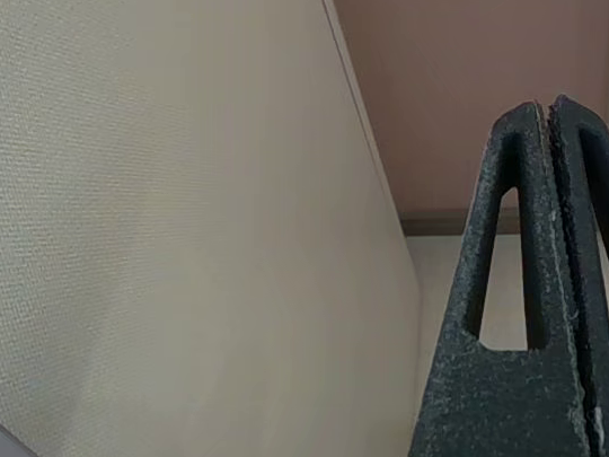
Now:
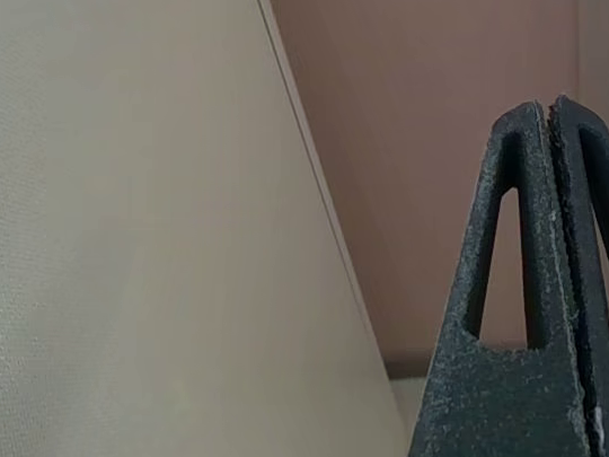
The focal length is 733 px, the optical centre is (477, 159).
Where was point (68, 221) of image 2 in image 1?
[58, 93]
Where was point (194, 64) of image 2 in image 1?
out of view
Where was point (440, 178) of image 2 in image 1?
[463, 39]
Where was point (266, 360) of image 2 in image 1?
[281, 228]
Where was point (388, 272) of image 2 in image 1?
[406, 132]
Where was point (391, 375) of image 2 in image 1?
[407, 232]
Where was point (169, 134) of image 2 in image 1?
out of view
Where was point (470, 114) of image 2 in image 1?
out of view
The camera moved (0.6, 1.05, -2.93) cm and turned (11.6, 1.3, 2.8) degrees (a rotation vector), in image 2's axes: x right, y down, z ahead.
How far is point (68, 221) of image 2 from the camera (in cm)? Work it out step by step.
Match in image 1: (58, 93)
Lens distortion: small
Corrected for the turn = (58, 93) rotated by (-11.6, -1.3, -2.8) degrees = (34, 263)
Parallax in y = 263 − 221 = 42 px
Pixels from centre = 263 − 159 = 104 px
Depth = (focal length × move down − pixels from centre × move ahead) ÷ parallax = (733 × 1.05 − 104 × (-2.93)) ÷ 42 = (769.65 − (-304.72)) ÷ 42 = 1074.37 ÷ 42 = 25.6 cm
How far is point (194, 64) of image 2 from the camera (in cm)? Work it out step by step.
Match in image 1: out of view, so can't triangulate
Depth ≈ 38.0 cm
